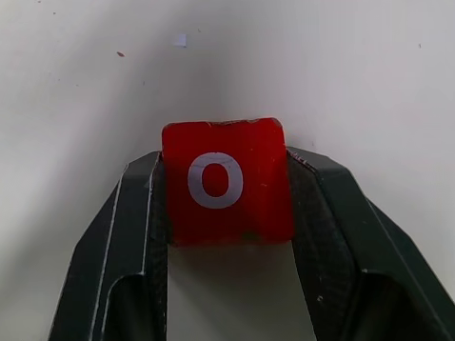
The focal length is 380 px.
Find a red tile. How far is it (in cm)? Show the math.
Position in the image: (227, 180)
Endpoints: (224, 123), (230, 242)
Size in the image = √((230 - 224)² + (242 - 123)²) = 119 px
Real size ≈ 3.0 cm
Depth = focal length · real size / size in the image = 380 · 3.0 / 119 = 9.6 cm
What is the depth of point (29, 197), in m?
0.103
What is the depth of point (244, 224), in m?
0.091
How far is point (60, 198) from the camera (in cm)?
10.1
